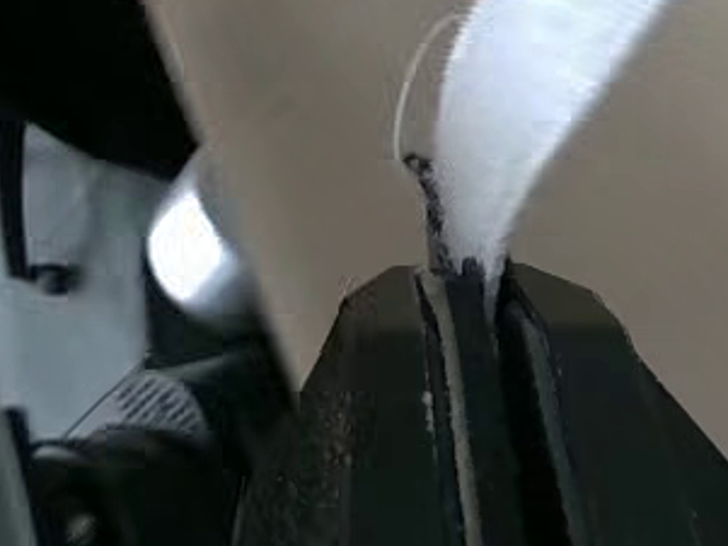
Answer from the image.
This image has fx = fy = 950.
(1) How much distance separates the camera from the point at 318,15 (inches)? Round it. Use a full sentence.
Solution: In this image, the depth of the point at 318,15 is roughly 7 in.
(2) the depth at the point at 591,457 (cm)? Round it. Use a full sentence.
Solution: The range from the camera to the point at 591,457 is 6 cm.
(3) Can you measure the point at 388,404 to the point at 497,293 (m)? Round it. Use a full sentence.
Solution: The distance of the point at 388,404 from the point at 497,293 is about 0.02 m.
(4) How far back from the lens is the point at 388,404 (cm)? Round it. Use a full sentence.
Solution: The point at 388,404 sits 7 cm from the camera.
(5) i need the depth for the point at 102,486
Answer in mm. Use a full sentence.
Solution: The camera is separated from the point at 102,486 by 304 mm.
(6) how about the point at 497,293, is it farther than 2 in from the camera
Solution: Yes.
